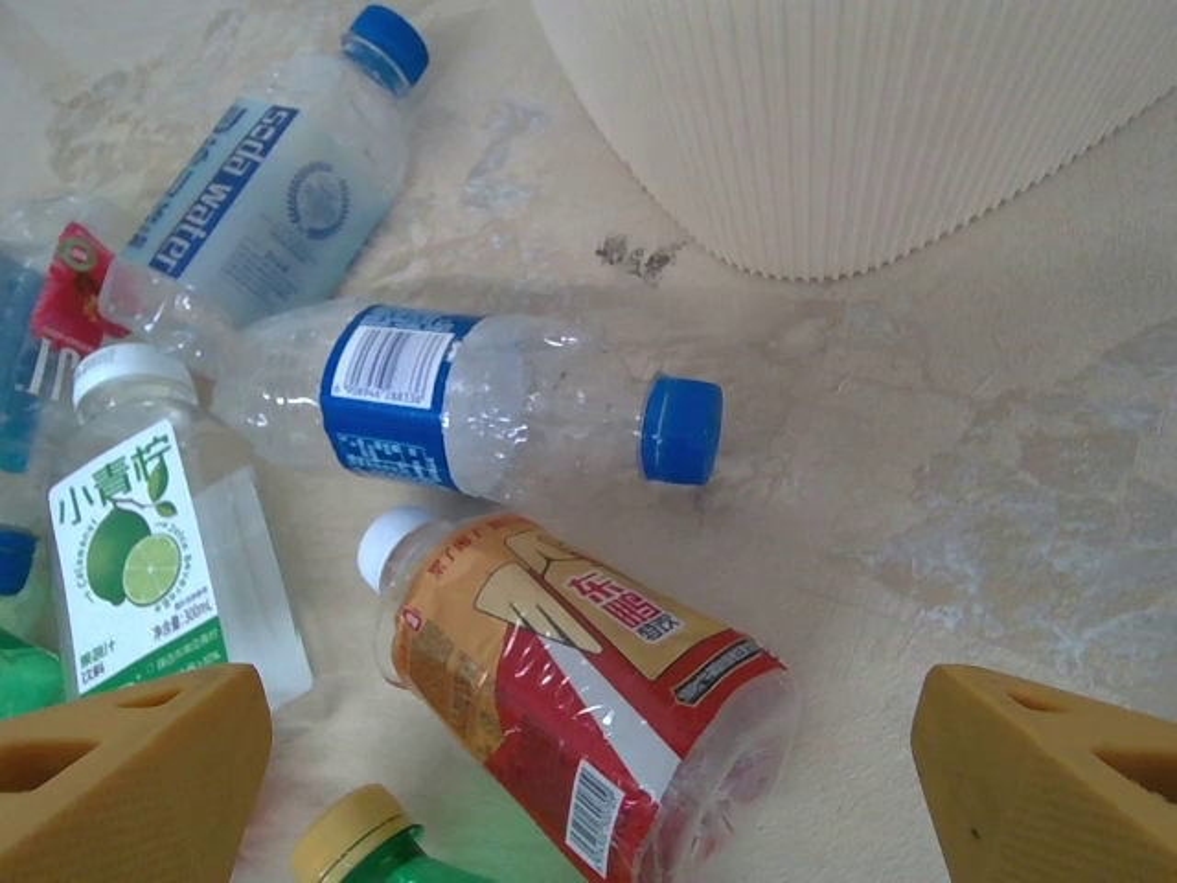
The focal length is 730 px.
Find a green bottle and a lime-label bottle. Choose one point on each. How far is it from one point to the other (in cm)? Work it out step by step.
Green bottle: pixel (368, 837), depth ~ 18.3 cm
Lime-label bottle: pixel (157, 552), depth ~ 23.1 cm
Offset across the image ~ 10.5 cm
Depth offset = 23.1 - 18.3 = 4.8 cm
Distance = sqrt(offset across the image**2 + depth offset**2) = sqrt(10.5**2 + 4.8**2) = 11.5 cm
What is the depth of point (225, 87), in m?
0.370
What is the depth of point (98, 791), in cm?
6.4
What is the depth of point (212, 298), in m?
0.251
